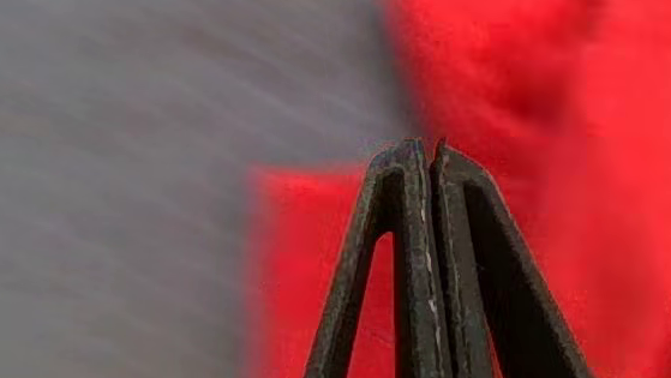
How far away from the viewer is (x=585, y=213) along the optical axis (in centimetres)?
14.4

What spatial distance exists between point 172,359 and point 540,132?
3.21 inches

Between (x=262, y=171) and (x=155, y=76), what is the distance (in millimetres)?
27

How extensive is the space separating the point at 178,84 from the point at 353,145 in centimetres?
3.6

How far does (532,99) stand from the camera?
0.15 meters

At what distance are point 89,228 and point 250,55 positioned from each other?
0.04 meters

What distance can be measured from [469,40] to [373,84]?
0.069 ft

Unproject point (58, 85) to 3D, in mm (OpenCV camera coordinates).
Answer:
(-52, -19, 147)

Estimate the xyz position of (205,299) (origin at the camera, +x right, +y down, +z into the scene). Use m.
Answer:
(-0.024, 0.021, 0.148)

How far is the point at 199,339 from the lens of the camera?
0.15m

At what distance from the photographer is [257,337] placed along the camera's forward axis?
0.15 metres

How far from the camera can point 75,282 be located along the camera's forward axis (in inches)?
5.66

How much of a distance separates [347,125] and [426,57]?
21 millimetres

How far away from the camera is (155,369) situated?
5.73 inches

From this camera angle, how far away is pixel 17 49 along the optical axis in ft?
0.48

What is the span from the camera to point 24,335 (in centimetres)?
14.1

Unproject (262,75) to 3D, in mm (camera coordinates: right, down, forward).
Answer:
(-14, -22, 154)

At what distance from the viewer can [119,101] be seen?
0.488ft
